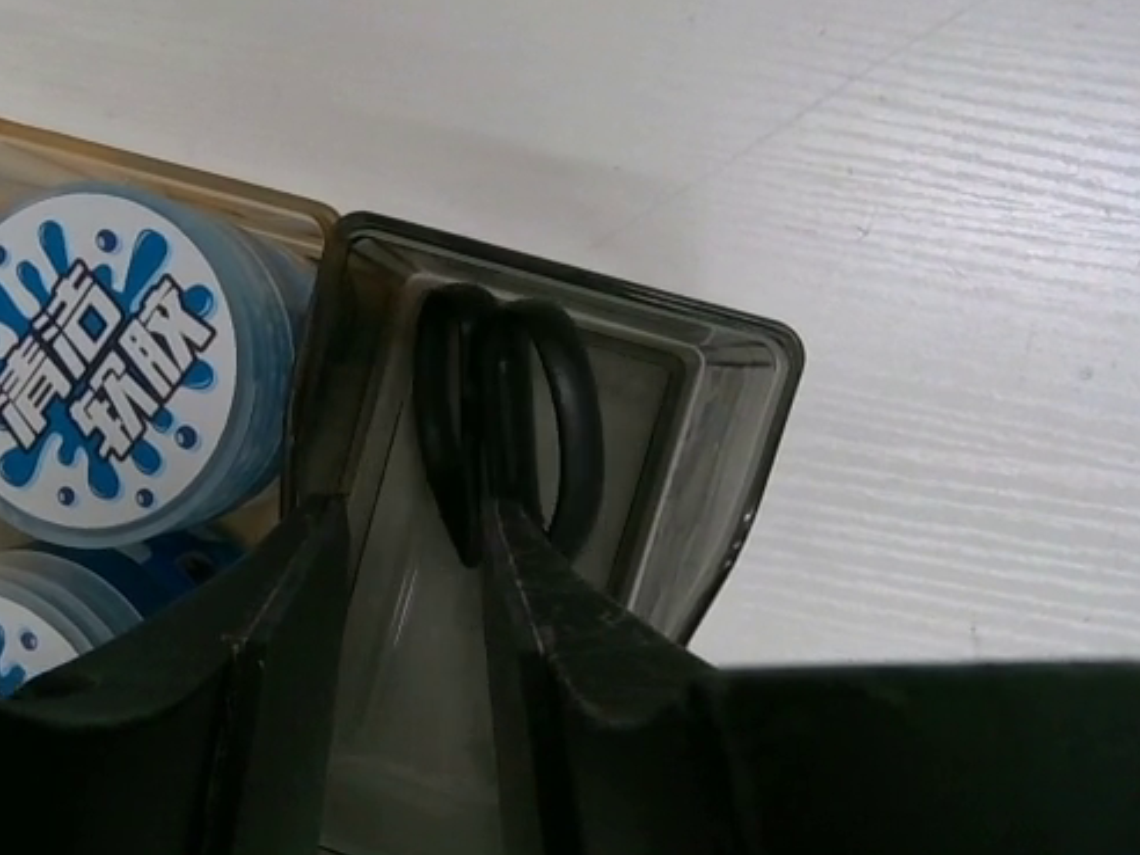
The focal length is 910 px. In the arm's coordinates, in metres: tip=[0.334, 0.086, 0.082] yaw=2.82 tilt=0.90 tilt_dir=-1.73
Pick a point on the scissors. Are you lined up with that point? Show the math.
Scissors: at (478, 385)
Where the gripper would land if it went straight down: (468, 487)
Gap right in the image ≈ 0.004 m
Gap up in the image ≈ 0.022 m
Image right, in the arm's axes = (cos(yaw), sin(yaw)) = (cos(2.82), sin(2.82)) = (-0.949, 0.316)
Image up, in the arm's axes = (-sin(yaw), cos(yaw)) = (-0.316, -0.949)
Move = gap right × image right + gap up × image up = 0.004 × (-0.949, 0.316) + 0.022 × (-0.316, -0.949) = (-0.011, -0.020) m
New position = tip + move = (0.334, 0.086) + (-0.011, -0.020) = (0.323, 0.066) m
Distance to move = √((-0.011)² + (-0.020)²) = 0.023 m
Lined up (within 0.02 m)? 0.023 ≥ 0.02, so no
